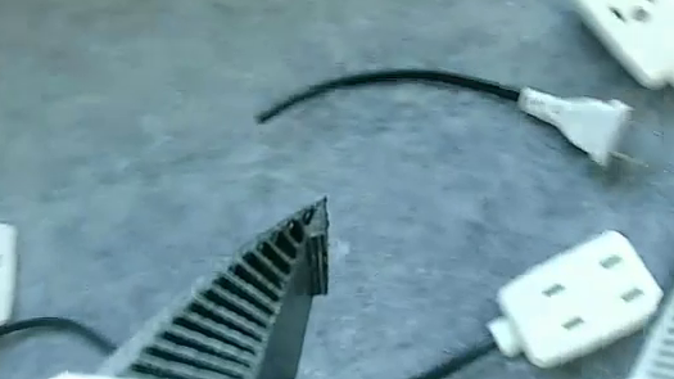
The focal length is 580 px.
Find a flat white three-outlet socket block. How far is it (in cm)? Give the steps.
Location: (580, 297)
Opposite edges: (497, 342), (646, 267)
Span in the image = √((646 − 497)² + (342 − 267)²) = 167 px
Physical span ≈ 5.6 cm
Distance = focal length × physical span / span in the image = 580 × 5.6 / 167 = 19.4 cm
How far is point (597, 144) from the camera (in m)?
0.226
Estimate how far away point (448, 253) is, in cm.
23.1
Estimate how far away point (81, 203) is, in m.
0.289
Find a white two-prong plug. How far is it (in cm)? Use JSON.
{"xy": [580, 120], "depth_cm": 23.0}
